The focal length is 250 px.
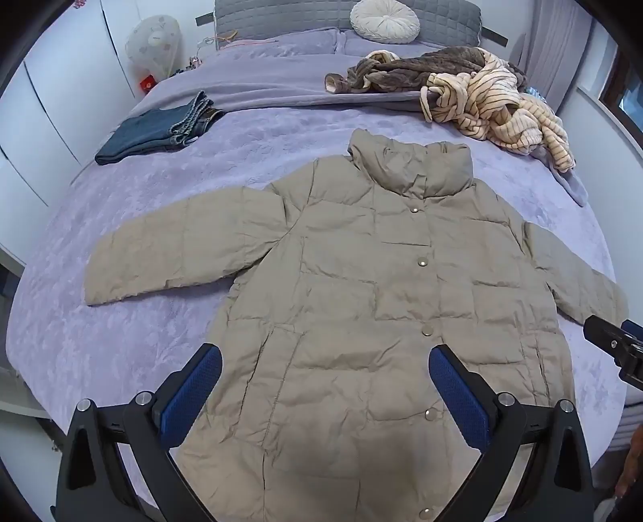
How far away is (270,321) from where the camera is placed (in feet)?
0.964

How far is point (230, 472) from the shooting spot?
0.192 meters

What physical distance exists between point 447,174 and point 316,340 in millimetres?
344

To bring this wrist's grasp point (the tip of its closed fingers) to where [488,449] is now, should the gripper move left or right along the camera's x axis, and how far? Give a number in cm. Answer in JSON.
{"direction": "right", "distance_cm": 4.7}

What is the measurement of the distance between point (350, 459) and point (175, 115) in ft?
2.809

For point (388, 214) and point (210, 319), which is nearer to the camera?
point (210, 319)

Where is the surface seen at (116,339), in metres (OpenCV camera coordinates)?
(-0.332, 0.106, 0.285)

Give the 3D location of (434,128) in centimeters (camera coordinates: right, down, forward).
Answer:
(29.4, -38.6, 53.0)

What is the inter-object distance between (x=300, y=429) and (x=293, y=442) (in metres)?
0.019

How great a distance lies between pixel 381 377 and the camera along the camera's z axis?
0.250 meters

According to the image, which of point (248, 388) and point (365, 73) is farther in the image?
point (365, 73)

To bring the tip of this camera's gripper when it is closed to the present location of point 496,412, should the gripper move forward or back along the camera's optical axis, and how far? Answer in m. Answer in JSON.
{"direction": "back", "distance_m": 0.076}

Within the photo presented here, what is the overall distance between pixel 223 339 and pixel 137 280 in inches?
7.64

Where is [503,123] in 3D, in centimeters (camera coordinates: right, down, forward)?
(49.9, -41.8, 45.7)

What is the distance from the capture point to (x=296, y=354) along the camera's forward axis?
0.895 feet

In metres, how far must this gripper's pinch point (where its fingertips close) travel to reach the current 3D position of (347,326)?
0.157

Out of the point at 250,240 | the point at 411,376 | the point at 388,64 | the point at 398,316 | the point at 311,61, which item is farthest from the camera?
the point at 311,61

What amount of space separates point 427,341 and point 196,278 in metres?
0.308

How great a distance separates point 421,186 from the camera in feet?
1.241

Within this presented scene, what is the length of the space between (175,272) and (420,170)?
422mm

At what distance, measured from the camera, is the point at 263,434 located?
0.747 feet

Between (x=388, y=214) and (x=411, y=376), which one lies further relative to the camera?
(x=388, y=214)

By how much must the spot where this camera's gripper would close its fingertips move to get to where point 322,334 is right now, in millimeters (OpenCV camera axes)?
(-1, 35, 151)

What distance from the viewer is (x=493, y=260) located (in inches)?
12.67

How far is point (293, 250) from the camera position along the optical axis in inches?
13.32

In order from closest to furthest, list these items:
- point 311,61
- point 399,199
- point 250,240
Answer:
point 250,240, point 399,199, point 311,61

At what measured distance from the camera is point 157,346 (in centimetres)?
28.8
